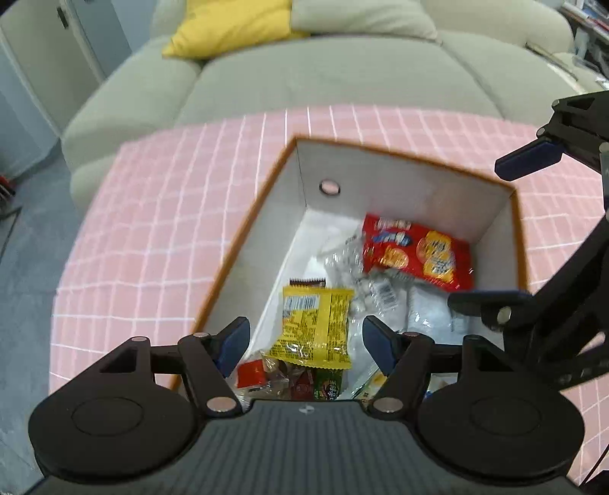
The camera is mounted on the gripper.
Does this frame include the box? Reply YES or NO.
YES.

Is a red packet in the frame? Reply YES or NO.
YES.

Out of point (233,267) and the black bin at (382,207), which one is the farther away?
I can't tell, because I don't see any black bin.

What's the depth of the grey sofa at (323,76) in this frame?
48.6 cm.

